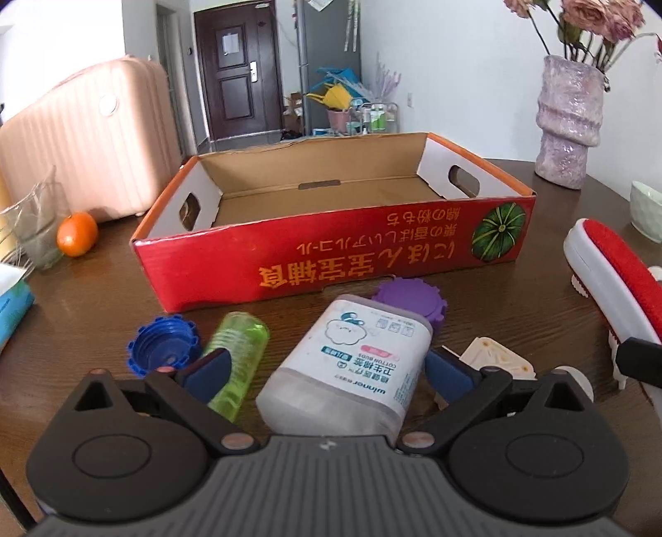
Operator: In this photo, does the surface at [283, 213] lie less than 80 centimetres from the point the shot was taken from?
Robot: Yes.
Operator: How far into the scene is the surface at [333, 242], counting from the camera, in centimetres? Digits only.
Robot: 21.0
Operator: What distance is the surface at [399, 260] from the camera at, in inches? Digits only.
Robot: 9.1
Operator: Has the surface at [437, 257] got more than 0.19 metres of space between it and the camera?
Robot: Yes.
